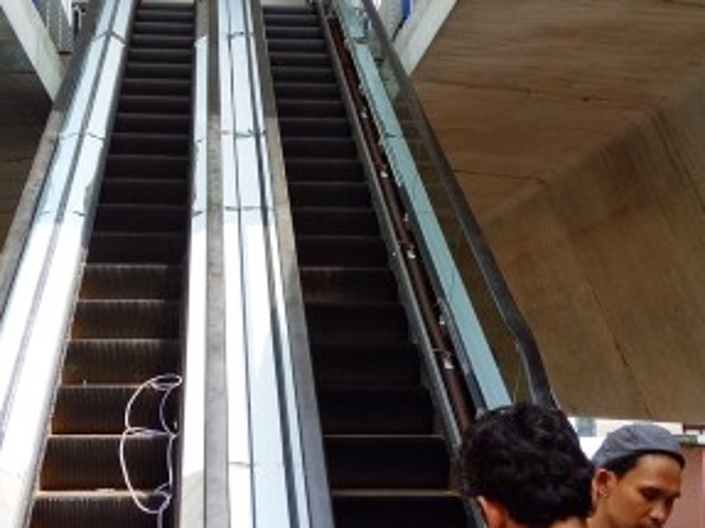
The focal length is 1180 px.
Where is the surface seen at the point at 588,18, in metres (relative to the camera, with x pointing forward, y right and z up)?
(5.85, 1.15, 1.20)

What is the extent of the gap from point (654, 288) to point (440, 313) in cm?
370

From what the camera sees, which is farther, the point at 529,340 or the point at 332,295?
the point at 332,295

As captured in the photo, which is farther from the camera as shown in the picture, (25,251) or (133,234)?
(133,234)

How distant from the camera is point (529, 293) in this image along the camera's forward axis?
10.8 m

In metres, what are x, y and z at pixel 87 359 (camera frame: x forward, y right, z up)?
(4.73, -1.08, -0.39)

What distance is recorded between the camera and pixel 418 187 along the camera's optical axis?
219 inches

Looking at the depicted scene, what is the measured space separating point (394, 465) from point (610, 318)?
5208 mm

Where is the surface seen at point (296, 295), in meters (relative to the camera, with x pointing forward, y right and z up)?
(4.49, -0.22, -0.12)

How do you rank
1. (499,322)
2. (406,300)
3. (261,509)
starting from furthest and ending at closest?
(406,300) > (499,322) > (261,509)

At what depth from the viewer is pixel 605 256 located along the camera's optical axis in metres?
8.71

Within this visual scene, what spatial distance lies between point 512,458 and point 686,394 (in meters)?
7.43

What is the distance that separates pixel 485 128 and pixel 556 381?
414 centimetres

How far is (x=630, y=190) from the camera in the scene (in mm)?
7809

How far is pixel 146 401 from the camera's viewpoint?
448 cm

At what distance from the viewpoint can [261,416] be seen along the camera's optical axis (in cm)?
382

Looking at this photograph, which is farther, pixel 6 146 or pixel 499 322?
pixel 6 146

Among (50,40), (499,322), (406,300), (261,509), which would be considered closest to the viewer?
(261,509)

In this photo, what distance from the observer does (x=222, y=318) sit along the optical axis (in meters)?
4.17

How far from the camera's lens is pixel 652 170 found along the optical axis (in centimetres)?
736

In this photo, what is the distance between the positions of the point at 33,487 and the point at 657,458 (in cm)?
226

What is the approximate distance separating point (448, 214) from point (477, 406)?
1099 millimetres

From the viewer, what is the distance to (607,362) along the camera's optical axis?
32.2 feet
